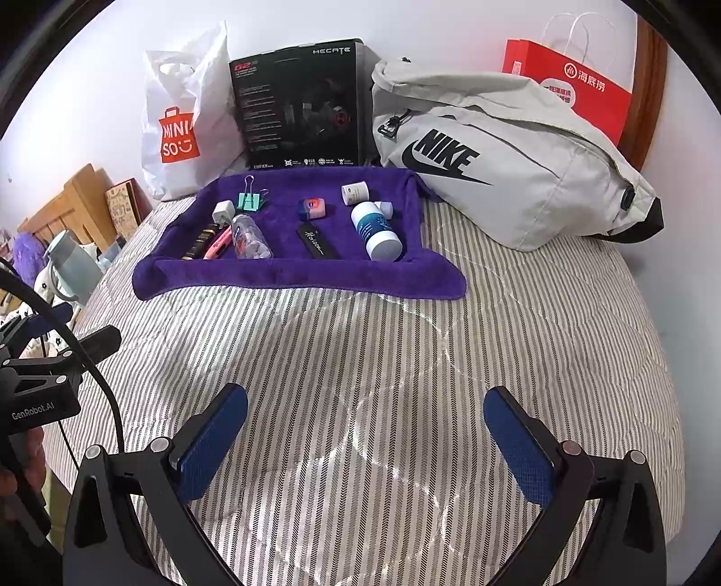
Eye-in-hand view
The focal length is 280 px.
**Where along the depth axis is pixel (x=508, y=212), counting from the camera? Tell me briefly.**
Seen from the camera, pixel (x=508, y=212) lies at a depth of 28.1 centimetres.

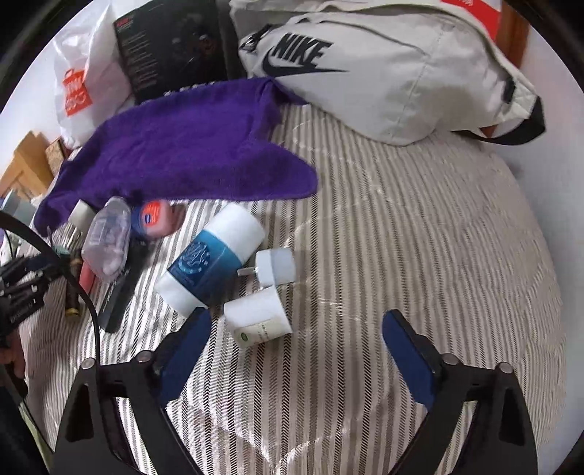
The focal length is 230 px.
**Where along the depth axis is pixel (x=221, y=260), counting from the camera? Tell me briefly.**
Seen from the camera, pixel (x=221, y=260) lies at a depth of 12.6 centimetres.

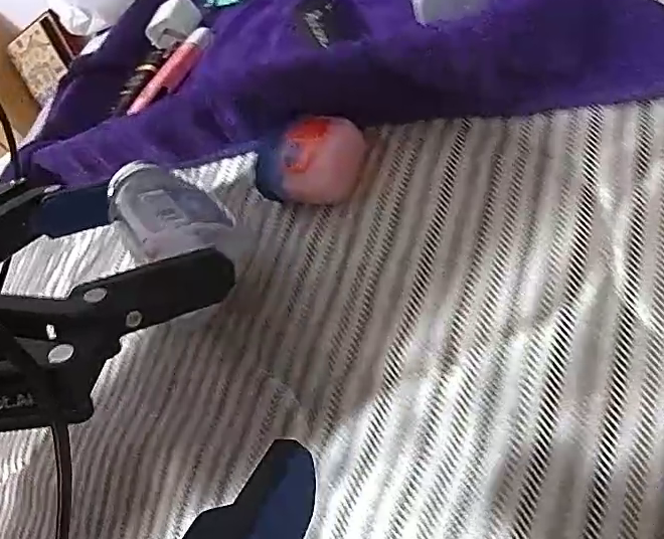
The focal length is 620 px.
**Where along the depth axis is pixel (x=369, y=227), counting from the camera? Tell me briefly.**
Seen from the camera, pixel (x=369, y=227) lies at a depth of 20.9 centimetres.

